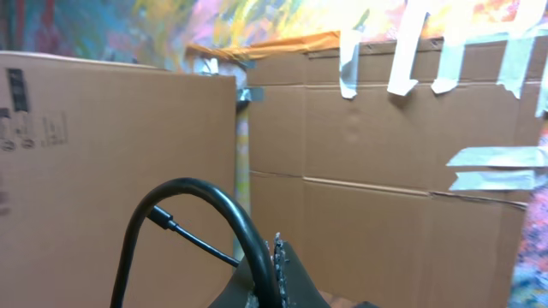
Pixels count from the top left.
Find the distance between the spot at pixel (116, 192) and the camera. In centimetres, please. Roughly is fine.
60 centimeters

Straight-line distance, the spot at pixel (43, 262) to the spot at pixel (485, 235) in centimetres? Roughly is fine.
105 centimeters

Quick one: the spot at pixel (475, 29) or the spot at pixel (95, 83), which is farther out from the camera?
The spot at pixel (475, 29)

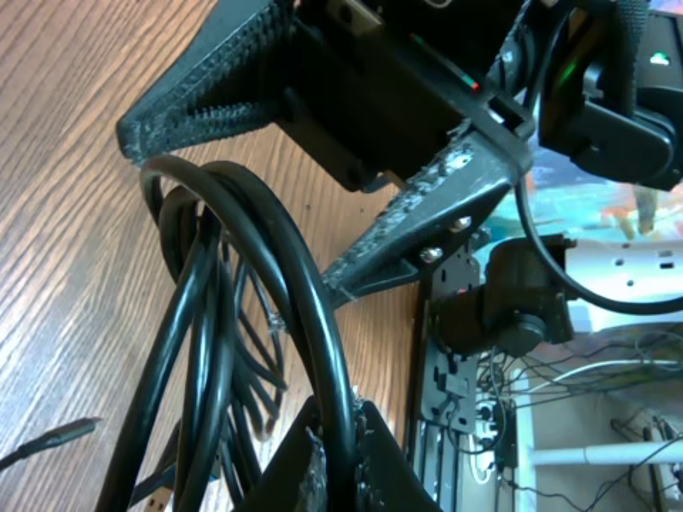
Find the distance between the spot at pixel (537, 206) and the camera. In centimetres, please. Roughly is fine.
115 centimeters

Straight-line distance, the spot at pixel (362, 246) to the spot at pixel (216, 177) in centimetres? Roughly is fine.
5 centimeters

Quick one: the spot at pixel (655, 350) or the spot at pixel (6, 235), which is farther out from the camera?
The spot at pixel (655, 350)

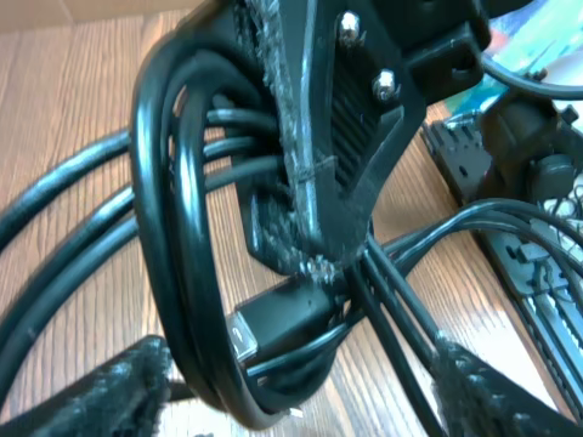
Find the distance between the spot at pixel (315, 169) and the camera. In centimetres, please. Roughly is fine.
9 centimeters

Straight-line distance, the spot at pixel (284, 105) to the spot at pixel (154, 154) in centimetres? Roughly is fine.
3 centimeters

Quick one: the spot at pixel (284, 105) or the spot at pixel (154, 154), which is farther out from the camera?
The spot at pixel (284, 105)

